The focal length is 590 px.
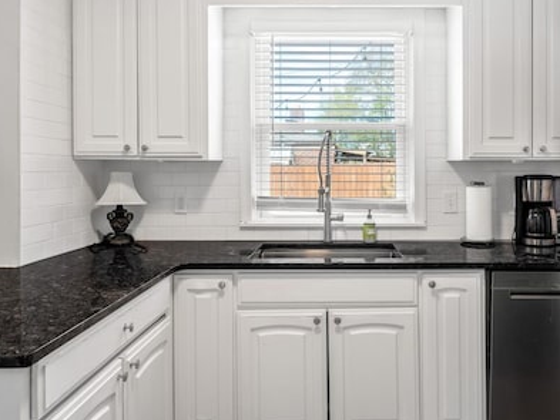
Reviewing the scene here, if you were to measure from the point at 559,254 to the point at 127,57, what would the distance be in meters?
2.36

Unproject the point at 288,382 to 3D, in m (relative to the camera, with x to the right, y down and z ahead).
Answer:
(0.04, 0.78, 2.73)

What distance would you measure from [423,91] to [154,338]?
1.95 m

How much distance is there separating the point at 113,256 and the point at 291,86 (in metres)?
1.36

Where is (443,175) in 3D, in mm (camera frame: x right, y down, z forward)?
(933, -194, 3279)

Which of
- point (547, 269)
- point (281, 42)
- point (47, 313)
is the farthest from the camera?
point (281, 42)

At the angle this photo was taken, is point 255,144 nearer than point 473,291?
No

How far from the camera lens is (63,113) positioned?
9.97ft

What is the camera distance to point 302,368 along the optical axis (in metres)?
2.72

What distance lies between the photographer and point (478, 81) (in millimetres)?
2896

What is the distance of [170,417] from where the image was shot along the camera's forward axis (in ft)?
8.95

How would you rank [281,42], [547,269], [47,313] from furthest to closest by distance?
[281,42] > [547,269] > [47,313]

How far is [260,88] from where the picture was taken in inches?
134

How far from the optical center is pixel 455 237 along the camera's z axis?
329 cm

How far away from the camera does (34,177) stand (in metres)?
2.79

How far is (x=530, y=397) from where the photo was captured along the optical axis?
2578 millimetres

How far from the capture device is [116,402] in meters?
2.05

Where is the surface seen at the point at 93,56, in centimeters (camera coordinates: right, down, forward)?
(-94, -78, 306)

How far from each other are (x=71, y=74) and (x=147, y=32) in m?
0.44

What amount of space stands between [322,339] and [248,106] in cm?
141

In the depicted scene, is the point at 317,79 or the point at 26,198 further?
the point at 317,79

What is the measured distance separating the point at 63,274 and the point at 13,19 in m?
1.12

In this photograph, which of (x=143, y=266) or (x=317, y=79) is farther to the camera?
(x=317, y=79)
